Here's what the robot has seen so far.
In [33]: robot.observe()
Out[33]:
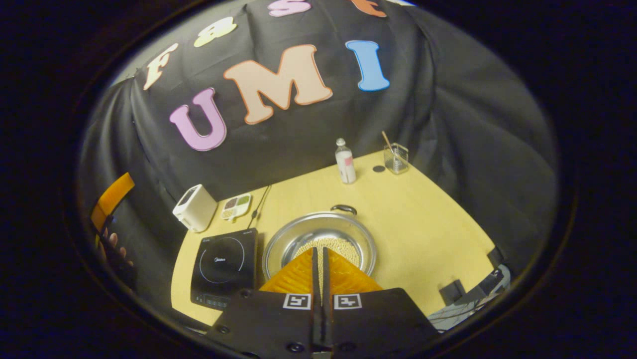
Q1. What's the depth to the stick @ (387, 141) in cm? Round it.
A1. Estimated at 59cm.

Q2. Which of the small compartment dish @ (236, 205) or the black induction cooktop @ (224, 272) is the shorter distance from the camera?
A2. the black induction cooktop

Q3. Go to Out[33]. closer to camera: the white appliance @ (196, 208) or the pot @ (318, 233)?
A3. The pot.

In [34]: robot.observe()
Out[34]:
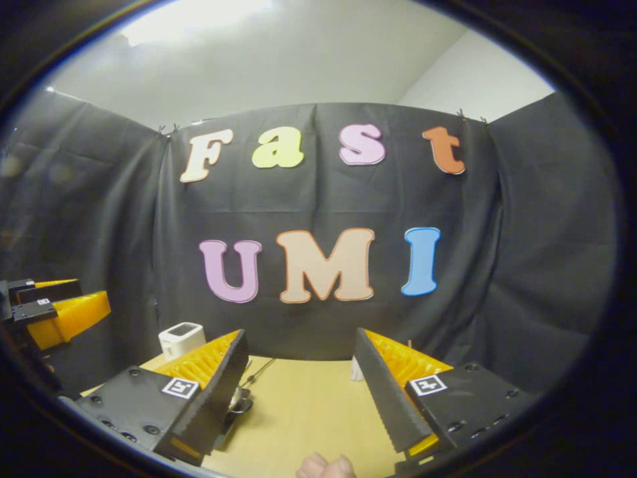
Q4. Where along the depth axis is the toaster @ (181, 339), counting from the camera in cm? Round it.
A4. Estimated at 59cm.

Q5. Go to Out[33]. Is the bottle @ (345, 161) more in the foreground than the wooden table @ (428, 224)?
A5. nope

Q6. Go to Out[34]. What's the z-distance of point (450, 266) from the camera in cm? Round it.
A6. Somewhere near 77cm.

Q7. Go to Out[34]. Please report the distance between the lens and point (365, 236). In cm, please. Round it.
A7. 79cm, roughly.

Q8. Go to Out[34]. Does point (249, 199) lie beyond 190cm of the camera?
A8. nope

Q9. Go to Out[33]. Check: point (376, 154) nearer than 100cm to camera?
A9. yep

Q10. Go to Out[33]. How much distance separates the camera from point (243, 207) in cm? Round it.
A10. Looks like 63cm.

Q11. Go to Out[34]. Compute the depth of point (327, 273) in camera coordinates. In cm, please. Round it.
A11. 79cm, roughly.

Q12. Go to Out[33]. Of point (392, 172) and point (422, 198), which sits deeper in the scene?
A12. Point (392, 172), I'd say.

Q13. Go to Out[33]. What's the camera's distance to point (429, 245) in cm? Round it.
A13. Around 31cm.

